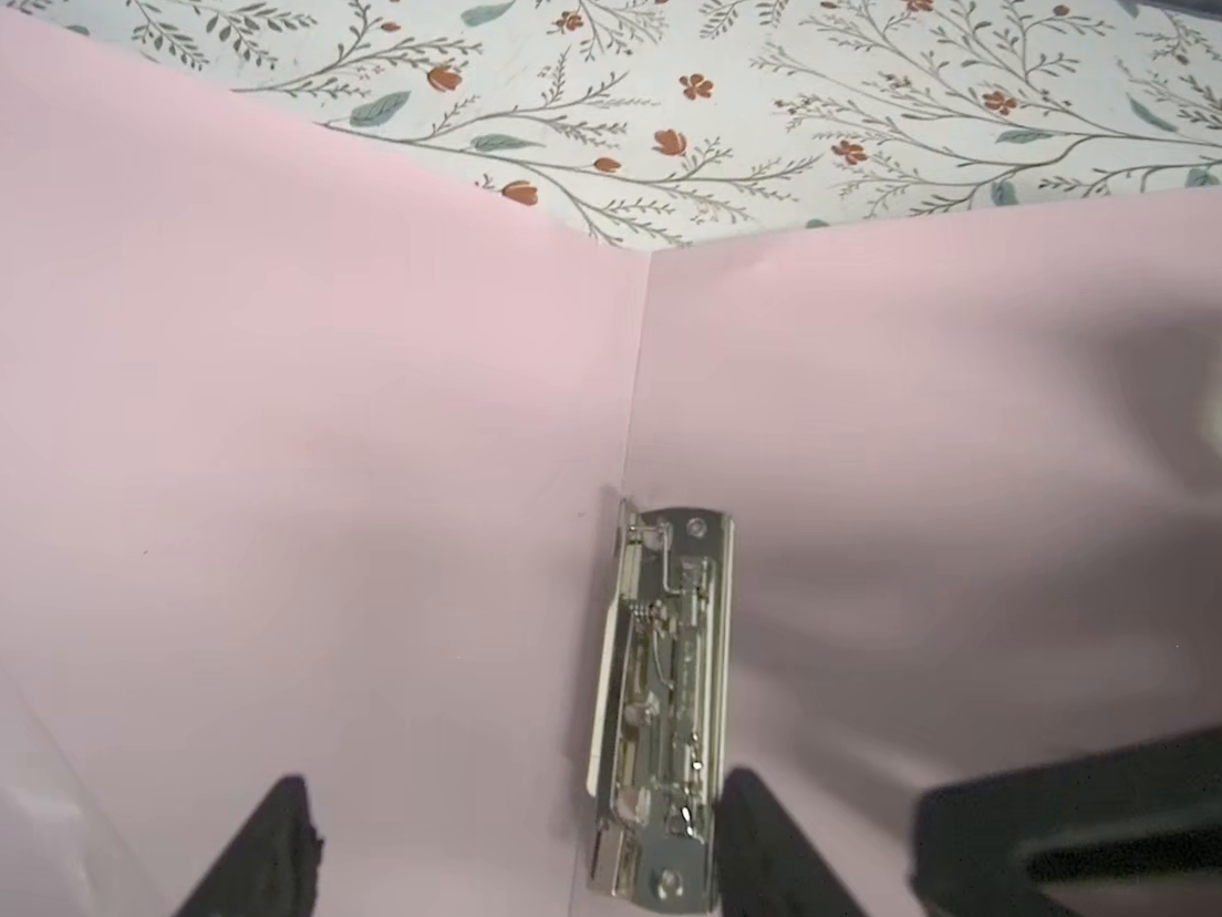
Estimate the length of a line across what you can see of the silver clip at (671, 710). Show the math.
Actual span: about 3.4 cm
Endpoints: (596, 707), (725, 713)
Span in the image = sqrt((725 - 596)^2 + (713 - 707)^2) = 129 px
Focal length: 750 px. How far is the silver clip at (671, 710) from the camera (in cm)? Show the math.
Distance = focal length * actual span / span in the image = 750 * 3.4 / 129 = 19.8 cm
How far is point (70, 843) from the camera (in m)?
0.188
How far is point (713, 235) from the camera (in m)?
0.303
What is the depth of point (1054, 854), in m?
0.114
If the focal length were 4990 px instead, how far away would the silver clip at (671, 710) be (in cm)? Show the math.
Distance = focal length * actual span / span in the image = 4990 * 3.4 / 129 = 131.5 cm
